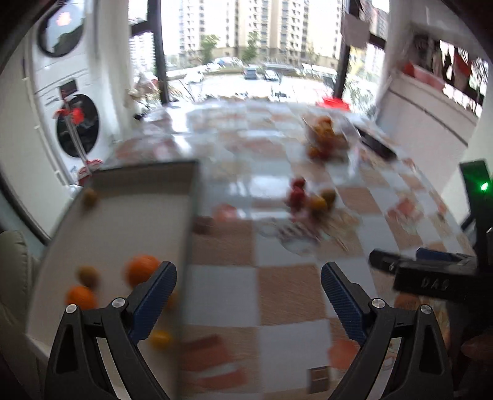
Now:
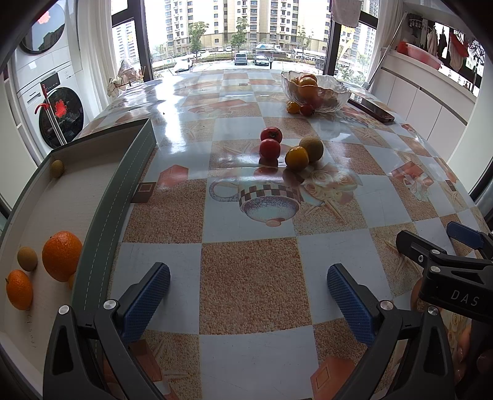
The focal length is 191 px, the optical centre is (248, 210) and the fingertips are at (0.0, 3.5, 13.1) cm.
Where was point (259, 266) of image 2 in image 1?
[293, 281]
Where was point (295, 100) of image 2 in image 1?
[315, 146]
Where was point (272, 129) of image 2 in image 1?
[299, 179]
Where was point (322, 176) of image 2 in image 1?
[334, 218]
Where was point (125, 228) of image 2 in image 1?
[193, 253]
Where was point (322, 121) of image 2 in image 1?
[335, 164]
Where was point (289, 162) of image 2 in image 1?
[312, 209]
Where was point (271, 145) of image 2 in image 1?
[300, 195]
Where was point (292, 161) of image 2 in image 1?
[315, 208]
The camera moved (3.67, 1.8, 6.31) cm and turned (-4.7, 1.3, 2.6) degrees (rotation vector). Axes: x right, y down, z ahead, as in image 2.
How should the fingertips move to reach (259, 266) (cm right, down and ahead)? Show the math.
Same point in image 1: (293, 281)
Lens distortion: too large to triangulate
Depth ~ 11.8 cm
Right of the camera = (x - centre x) * depth / focal length = (259 - 248) * 11.8 / 191 = 0.7 cm
Down from the camera = (y - centre y) * depth / focal length = (266 - 210) * 11.8 / 191 = 3.5 cm
Offset = (right, down, depth) - fingertips = (0.7, 3.5, 11.8) - (0.0, 3.5, 13.1) = (0.7, 0.0, -1.3) cm
Is that point where the fingertips would close? yes
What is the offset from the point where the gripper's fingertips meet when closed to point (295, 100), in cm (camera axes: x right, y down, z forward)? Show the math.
Same point in image 1: (315, 146)
Lens distortion: too large to triangulate
Depth ~ 26.6 cm
Right of the camera ~ 7.6 cm
Down from the camera ~ -17.8 cm
Offset = (right, down, depth) - fingertips = (7.6, -17.8, 26.6) - (0.0, 3.5, 13.1) = (7.6, -21.3, 13.5) cm
Is that point where the fingertips would close? no
